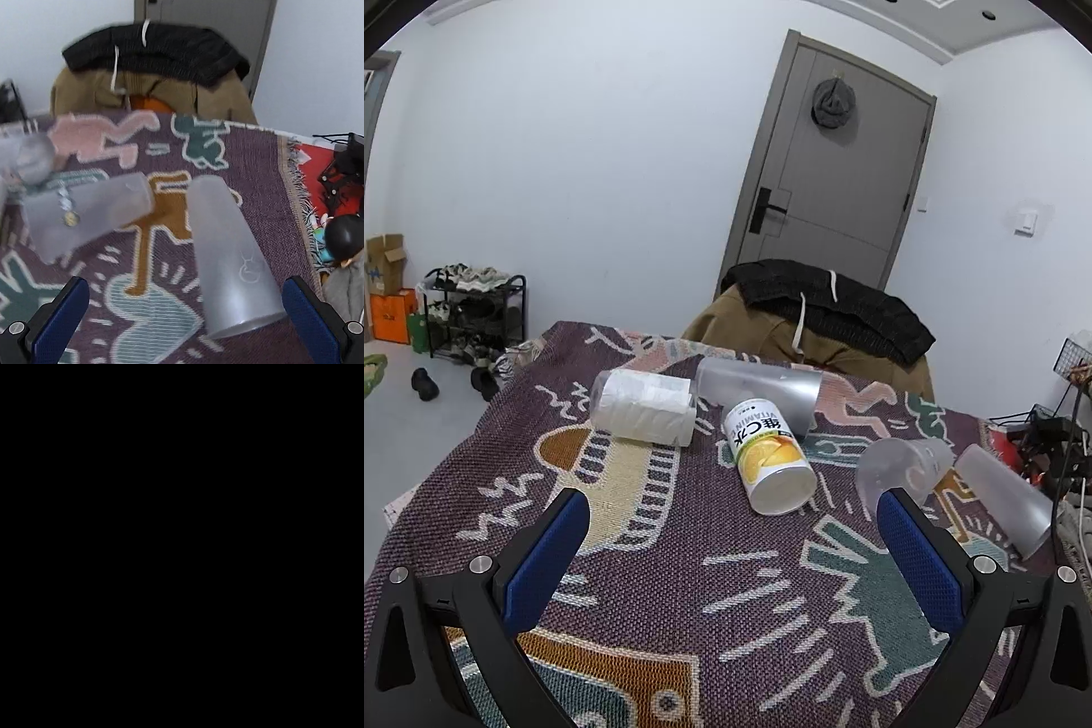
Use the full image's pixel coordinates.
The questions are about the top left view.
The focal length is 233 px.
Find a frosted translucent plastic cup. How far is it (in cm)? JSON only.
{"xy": [228, 257], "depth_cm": 21.3}
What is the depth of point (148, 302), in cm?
24.6
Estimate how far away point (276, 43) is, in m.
1.09
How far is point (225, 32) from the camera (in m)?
1.17
